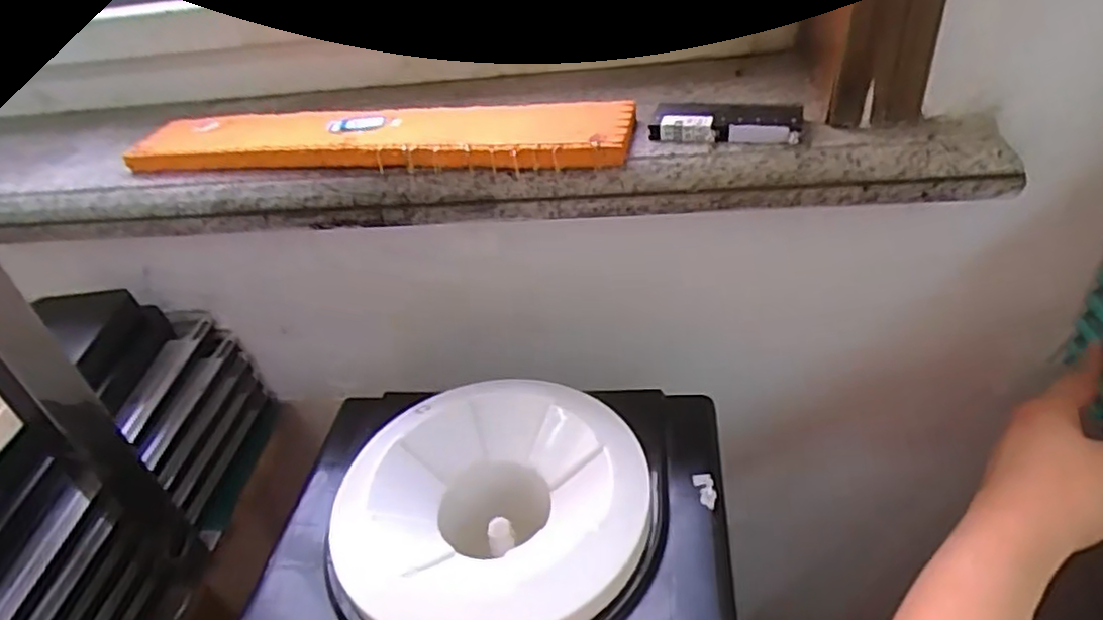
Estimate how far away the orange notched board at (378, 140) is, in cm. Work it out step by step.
Endpoints: (135, 144), (632, 137)
Actual span ≈ 33.5 cm
Apparent span = √((632 − 135)² + (144 − 137)²) = 497 px
Focal length ≈ 700 px
Depth = focal length × actual span / apparent span = 700 × 33.5 / 497 = 47.2 cm
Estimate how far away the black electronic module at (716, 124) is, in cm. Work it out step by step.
Endpoints: (648, 125), (803, 128)
Actual span ≈ 9.6 cm
Apparent span = √((803 − 648)² + (128 − 125)²) = 155 px
Depth = focal length × actual span / apparent span = 700 × 9.6 / 155 = 43.4 cm
